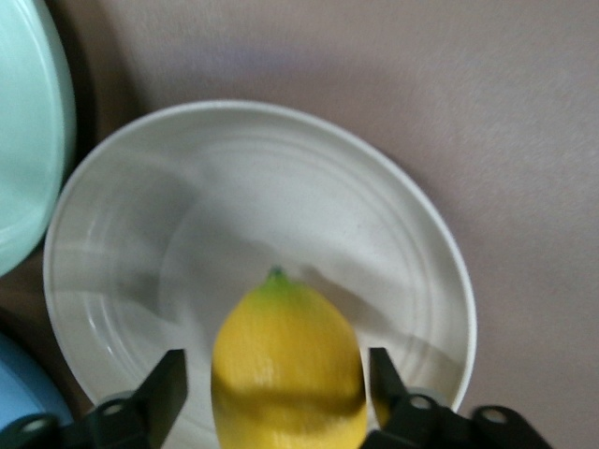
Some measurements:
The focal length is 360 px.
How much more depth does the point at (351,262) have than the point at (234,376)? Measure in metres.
About 0.036 m.
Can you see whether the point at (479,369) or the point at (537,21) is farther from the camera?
The point at (479,369).
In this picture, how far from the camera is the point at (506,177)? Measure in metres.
About 0.140 m.
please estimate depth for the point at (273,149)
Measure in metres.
About 0.140 m.
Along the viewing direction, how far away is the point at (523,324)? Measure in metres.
About 0.156 m.
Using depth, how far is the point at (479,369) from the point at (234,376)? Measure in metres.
About 0.117 m.
